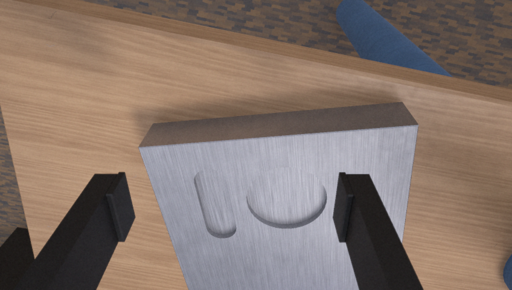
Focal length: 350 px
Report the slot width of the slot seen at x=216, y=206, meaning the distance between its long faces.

1.9cm

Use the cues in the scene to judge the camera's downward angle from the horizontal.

58°

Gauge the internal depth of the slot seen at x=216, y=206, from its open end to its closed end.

0.4cm

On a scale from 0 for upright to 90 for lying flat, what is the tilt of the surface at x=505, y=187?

90°

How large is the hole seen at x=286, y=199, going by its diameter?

4.8cm

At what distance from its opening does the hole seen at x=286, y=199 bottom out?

0.4cm

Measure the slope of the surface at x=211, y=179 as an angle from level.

0°

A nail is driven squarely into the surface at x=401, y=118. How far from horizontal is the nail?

0°

